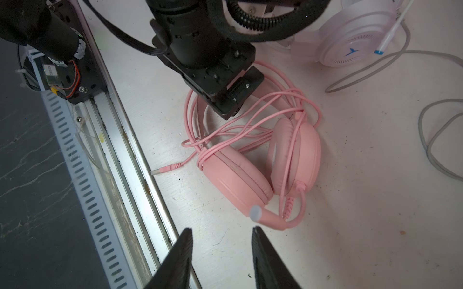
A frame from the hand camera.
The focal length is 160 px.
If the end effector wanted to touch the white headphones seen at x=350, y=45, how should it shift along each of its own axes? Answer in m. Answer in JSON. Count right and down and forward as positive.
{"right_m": 0.19, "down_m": -0.10, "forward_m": 0.20}
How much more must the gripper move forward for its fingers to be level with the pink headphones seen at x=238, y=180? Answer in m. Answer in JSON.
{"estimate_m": 0.08}
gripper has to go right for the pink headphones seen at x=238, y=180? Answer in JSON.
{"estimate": true}
